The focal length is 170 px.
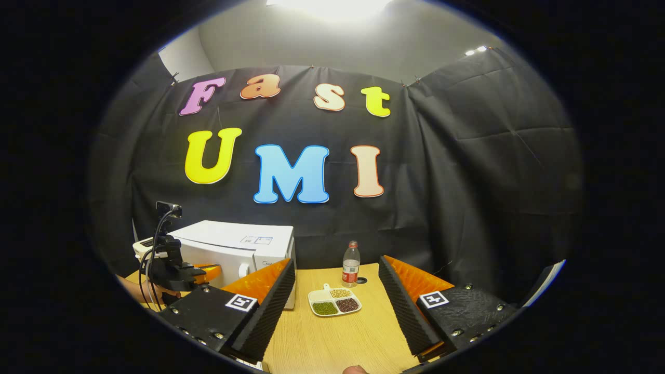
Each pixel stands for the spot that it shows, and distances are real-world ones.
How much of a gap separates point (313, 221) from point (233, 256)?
1.470 feet

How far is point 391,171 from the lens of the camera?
2.816 feet

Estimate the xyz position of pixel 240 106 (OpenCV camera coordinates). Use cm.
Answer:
(-50.2, -51.3, 67.6)

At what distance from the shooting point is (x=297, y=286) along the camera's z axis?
520 millimetres

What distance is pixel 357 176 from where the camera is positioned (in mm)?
811

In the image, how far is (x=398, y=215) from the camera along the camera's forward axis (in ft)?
2.74

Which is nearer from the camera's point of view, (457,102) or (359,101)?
(457,102)

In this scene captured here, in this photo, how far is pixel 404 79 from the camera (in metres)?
1.01

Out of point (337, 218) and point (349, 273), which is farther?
point (337, 218)

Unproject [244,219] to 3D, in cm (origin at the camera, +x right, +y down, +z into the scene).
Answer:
(-40.5, 14.6, 66.2)

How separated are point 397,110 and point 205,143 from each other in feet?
3.74

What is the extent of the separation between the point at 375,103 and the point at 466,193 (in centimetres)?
78.4

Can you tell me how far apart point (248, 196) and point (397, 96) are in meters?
1.16

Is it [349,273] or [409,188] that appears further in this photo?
[409,188]

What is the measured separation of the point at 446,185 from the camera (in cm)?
73.1

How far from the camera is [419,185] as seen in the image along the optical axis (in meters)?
0.84

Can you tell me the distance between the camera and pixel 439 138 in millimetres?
764

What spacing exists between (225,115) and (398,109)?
1043mm

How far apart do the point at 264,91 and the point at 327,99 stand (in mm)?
366

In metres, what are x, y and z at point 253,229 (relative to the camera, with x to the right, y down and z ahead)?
(-0.312, 0.170, 0.571)

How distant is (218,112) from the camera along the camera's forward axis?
64.0 centimetres
